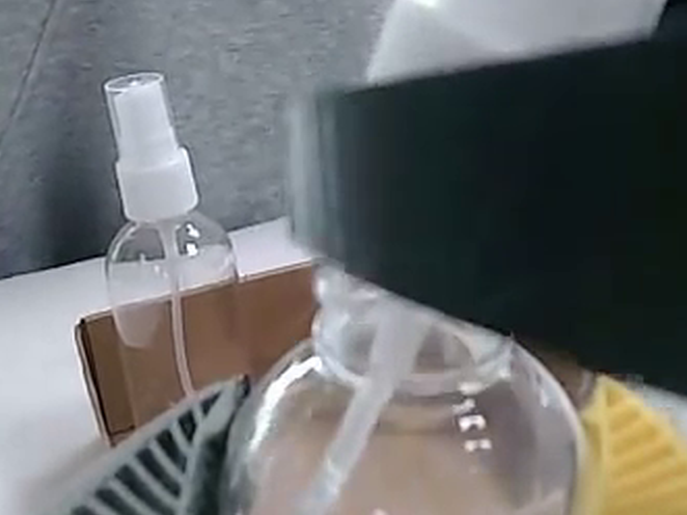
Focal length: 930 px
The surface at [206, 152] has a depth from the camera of 20 in.
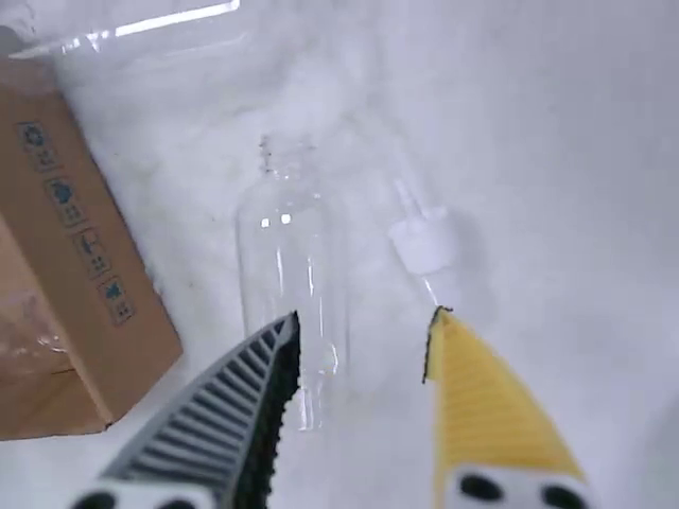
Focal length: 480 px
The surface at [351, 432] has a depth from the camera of 9 in.
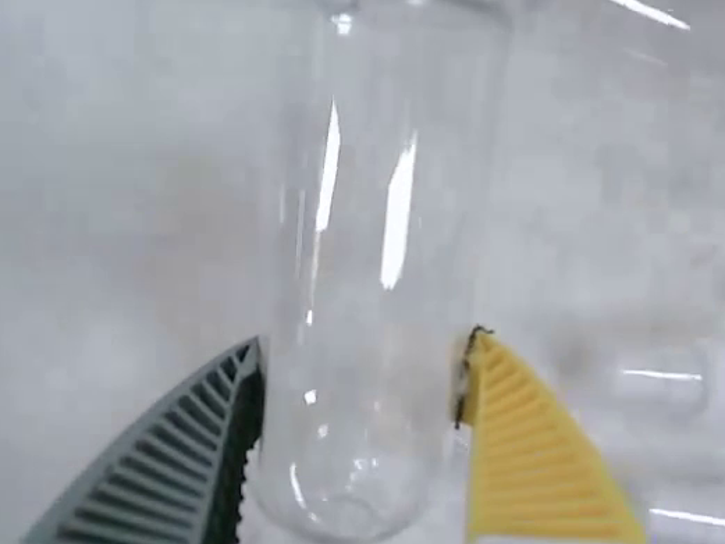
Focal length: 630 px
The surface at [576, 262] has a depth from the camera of 7 in.
